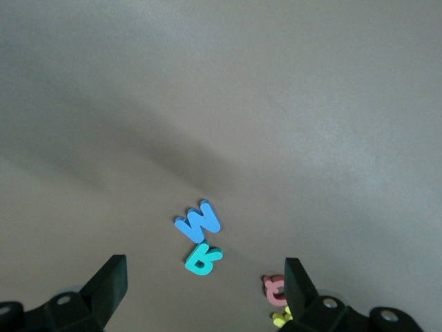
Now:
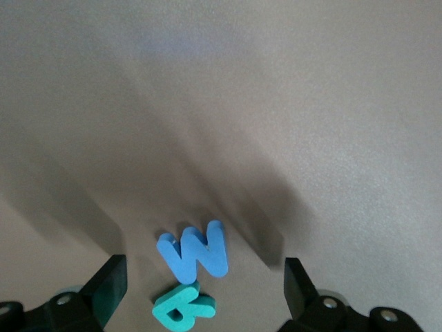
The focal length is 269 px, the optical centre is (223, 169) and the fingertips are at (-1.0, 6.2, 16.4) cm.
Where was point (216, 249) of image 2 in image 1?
[209, 216]
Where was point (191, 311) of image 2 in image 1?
[208, 258]
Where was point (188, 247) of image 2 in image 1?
[193, 220]
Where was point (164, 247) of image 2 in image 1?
[179, 224]
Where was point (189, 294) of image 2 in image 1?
[203, 249]
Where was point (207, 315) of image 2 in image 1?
[218, 258]
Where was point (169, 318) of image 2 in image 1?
[196, 267]
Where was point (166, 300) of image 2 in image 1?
[191, 256]
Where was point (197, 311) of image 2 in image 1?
[212, 257]
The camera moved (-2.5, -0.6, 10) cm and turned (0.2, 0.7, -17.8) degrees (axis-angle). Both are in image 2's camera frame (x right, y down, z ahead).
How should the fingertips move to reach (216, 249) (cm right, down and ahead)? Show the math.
Match in image 1: (209, 216)
Lens distortion: small
Corrected for the turn = (209, 216) rotated by (-0.2, -0.7, 17.8) degrees = (192, 210)
Parallax in y = 210 - 249 = -39 px
Pixels from centre = 210 - 169 = 41 px
Depth = (focal length * move down - pixels from centre * move ahead) / parallax = (269 * (-0.6) - 41 * 10) / (-39) = (-161.4 - 410) / (-39) = -571.4 / (-39) = 14.7 cm
Right of the camera = (x - centre x) * depth / focal length = (216 - 223) * 14.7 / 269 = -0.4 cm
Down from the camera = (y - centre y) * depth / focal length = (249 - 169) * 14.7 / 269 = 4.4 cm
Offset = (right, down, depth) - fingertips = (-0.4, 4.4, 14.7) - (-1.0, 6.2, 16.4) = (0.6, -1.8, -1.7) cm
Between the fingers? no
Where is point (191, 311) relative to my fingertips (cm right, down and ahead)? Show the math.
Match in image 1: (208, 258)
Lens distortion: small
Corrected for the turn = (208, 258) rotated by (-0.2, -0.7, 17.8) degrees = (178, 250)
Parallax in y = 250 - 311 = -61 px
Pixels from centre = 250 - 169 = 81 px
Depth = (focal length * move down - pixels from centre * move ahead) / parallax = (269 * (-0.6) - 81 * 10) / (-61) = (-161.4 - 810) / (-61) = -971.4 / (-61) = 15.9 cm
Right of the camera = (x - centre x) * depth / focal length = (191 - 223) * 15.9 / 269 = -1.9 cm
Down from the camera = (y - centre y) * depth / focal length = (311 - 169) * 15.9 / 269 = 8.4 cm
Offset = (right, down, depth) - fingertips = (-1.9, 8.4, 15.9) - (-1.0, 6.2, 16.4) = (-0.9, 2.2, -0.5) cm
Between the fingers? no
